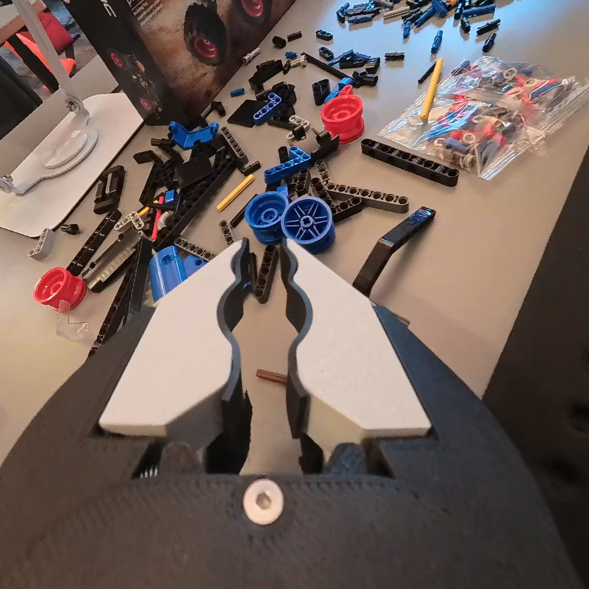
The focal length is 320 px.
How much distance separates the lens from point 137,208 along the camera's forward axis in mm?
278

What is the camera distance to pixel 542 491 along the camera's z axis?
119mm

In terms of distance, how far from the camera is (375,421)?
0.222 ft

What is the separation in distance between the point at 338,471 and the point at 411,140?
23.1 cm

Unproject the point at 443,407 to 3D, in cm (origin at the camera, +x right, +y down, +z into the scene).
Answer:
(3.0, 2.3, 7.1)

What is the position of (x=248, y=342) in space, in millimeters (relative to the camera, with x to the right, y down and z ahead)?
(-28, 27, 191)

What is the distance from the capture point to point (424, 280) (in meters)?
0.182

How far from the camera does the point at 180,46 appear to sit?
0.913 feet

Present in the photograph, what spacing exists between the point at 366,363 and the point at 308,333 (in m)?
0.016

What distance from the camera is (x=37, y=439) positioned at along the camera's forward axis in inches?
2.32

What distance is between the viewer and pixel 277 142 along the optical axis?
0.881 feet

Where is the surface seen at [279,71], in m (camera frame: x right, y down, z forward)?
(-0.016, -0.229, 0.318)

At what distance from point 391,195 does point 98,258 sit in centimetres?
22.2

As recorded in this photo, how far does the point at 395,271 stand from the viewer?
0.189 metres

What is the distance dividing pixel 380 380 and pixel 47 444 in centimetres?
6.8

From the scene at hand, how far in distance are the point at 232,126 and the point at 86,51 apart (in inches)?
149.58

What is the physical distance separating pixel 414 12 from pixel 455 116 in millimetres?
158

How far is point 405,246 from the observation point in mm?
194
